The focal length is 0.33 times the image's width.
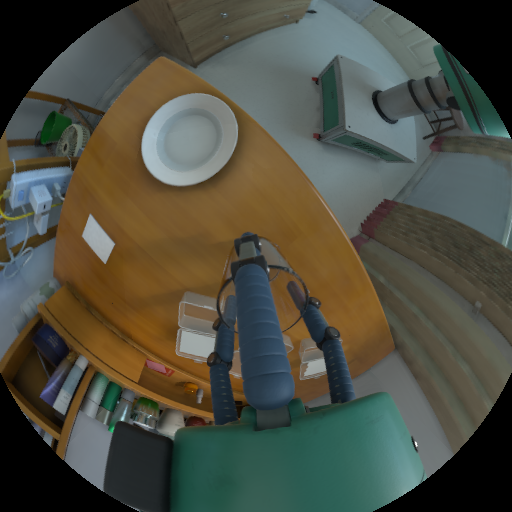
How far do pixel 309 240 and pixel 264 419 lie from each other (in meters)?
0.209

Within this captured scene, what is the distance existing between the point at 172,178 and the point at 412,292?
2.819ft

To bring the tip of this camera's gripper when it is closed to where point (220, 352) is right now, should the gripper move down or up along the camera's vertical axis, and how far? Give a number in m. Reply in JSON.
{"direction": "down", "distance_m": 0.051}

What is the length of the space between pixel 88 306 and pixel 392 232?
4.068 ft

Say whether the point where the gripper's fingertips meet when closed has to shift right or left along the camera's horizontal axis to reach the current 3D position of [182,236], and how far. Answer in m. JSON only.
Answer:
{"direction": "left", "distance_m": 0.096}

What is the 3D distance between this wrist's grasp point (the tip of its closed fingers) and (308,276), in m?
0.099

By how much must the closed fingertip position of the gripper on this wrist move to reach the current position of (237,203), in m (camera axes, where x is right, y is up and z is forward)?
(-0.025, 0.089, 0.017)

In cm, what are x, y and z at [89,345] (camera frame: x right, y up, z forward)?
(-32.8, -17.6, 18.2)

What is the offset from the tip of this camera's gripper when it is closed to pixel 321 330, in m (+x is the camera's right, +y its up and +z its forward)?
(0.049, -0.032, -0.054)

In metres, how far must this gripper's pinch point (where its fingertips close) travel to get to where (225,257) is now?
0.066

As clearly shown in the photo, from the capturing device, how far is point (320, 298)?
26.0 centimetres

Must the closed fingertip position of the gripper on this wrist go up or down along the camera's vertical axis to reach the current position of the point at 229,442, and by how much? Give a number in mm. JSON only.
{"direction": "down", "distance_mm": 17}

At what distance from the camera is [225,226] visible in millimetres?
201

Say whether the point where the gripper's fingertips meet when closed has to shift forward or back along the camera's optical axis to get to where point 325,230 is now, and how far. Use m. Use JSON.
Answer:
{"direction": "forward", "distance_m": 0.039}

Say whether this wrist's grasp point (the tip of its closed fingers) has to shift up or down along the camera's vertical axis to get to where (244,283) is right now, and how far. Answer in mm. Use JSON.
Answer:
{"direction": "up", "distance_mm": 17}

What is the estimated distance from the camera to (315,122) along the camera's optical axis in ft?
2.394

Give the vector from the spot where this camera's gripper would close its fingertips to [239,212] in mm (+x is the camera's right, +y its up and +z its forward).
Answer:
(-23, 79, 21)

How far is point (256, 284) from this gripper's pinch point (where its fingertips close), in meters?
0.107

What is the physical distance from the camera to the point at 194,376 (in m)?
0.336

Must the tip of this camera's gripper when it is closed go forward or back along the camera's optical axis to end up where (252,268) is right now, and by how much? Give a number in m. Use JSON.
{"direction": "back", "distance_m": 0.098}
